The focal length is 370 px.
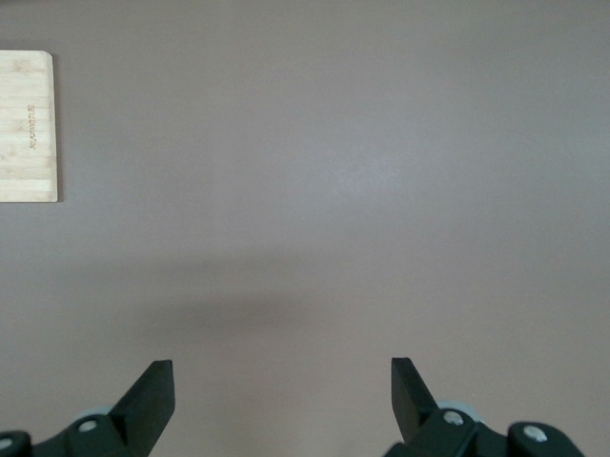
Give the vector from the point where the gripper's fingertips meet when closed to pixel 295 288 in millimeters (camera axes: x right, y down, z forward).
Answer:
(-8, 39, 457)

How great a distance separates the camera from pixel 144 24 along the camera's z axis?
0.592 meters

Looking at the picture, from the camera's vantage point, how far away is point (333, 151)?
23.86 inches

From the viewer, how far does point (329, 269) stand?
2.030 ft

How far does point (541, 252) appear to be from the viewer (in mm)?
618

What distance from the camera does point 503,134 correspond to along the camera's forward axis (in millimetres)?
605

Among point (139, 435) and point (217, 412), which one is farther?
point (217, 412)

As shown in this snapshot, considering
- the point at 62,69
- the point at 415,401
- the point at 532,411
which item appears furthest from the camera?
the point at 532,411

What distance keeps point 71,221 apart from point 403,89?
0.592 metres

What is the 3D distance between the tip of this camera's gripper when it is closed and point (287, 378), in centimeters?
50.6

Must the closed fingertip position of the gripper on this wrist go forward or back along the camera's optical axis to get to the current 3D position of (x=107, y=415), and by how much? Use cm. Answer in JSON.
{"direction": "back", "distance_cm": 5.1}

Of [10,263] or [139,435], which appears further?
[10,263]

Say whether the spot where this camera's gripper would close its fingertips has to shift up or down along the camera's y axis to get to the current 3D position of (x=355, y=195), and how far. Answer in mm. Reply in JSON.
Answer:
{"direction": "up", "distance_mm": 117}

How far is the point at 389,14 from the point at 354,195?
0.298m

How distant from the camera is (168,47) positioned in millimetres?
594

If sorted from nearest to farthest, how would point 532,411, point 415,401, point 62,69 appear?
1. point 415,401
2. point 62,69
3. point 532,411

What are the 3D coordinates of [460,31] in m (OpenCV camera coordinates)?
(0.250, -0.323, 0.595)

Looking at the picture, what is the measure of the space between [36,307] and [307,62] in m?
0.613

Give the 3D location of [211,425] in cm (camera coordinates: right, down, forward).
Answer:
(-16.7, 33.9, 63.4)

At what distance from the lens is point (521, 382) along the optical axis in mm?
632

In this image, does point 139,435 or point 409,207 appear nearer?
point 139,435

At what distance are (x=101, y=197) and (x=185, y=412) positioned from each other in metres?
0.394

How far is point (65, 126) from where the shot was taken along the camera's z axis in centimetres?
60.1

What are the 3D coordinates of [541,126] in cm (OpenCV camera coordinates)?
(38.8, -17.2, 60.4)

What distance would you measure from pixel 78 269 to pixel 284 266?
34.7cm

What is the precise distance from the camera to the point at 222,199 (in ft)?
2.002

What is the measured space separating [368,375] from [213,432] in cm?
28.7
